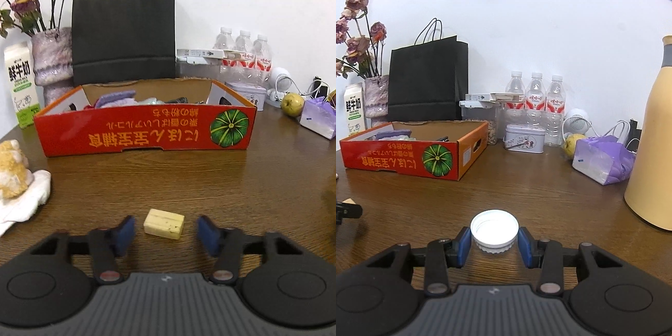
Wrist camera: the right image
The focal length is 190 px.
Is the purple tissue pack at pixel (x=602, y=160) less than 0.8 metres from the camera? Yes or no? yes
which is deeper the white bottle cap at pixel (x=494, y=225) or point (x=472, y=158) point (x=472, y=158)
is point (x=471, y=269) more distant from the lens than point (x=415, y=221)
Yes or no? no
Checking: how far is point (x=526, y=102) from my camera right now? about 0.543 metres
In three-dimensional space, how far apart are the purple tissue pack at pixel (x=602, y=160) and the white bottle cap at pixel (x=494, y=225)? about 0.292 metres
